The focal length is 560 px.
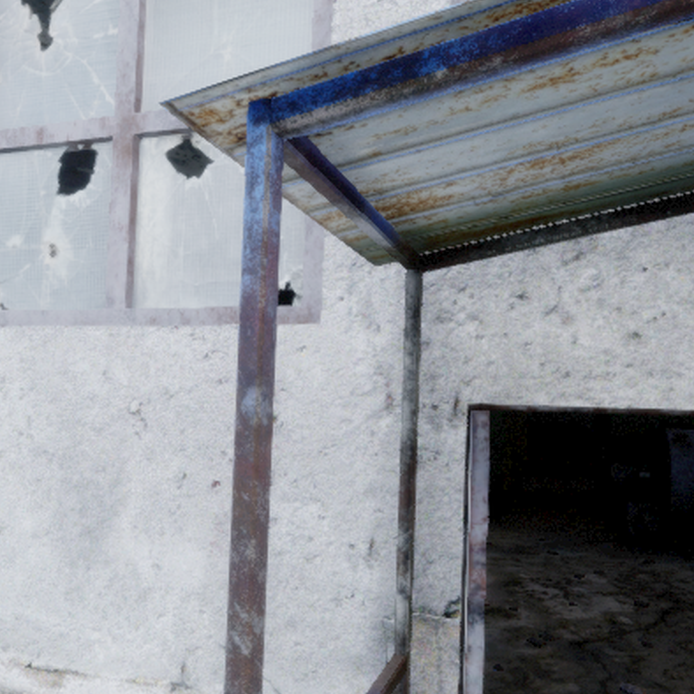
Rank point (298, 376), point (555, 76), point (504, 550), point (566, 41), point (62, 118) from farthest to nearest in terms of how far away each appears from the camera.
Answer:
1. point (62, 118)
2. point (504, 550)
3. point (298, 376)
4. point (555, 76)
5. point (566, 41)

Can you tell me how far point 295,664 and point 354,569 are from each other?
24.4 inches

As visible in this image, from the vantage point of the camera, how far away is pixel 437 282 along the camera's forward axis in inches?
112

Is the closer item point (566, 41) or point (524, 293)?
point (566, 41)

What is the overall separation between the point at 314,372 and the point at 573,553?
6878mm

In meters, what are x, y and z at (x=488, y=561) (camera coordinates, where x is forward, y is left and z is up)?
(7.67, -2.05, -3.08)

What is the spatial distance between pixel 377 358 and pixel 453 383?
1.38ft

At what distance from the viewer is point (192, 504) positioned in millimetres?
3253

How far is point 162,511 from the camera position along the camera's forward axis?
3.32 m

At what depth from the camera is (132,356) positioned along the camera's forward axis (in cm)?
351

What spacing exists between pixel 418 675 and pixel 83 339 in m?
2.73

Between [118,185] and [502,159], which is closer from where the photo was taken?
[502,159]

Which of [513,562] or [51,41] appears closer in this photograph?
[513,562]

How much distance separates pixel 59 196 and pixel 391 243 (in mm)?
14464

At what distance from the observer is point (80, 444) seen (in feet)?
11.8

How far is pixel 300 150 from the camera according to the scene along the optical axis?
1.61 meters

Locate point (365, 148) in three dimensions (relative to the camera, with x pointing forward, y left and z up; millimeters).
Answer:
(1772, -70, 594)

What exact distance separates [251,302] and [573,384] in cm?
174

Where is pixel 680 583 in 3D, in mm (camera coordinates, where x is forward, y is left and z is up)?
(6557, -4312, -3058)

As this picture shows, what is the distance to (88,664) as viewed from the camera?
3.40 m

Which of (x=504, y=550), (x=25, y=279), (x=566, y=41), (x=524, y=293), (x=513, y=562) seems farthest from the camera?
(x=25, y=279)

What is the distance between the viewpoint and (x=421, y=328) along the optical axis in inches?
112

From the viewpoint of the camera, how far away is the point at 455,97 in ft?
5.07
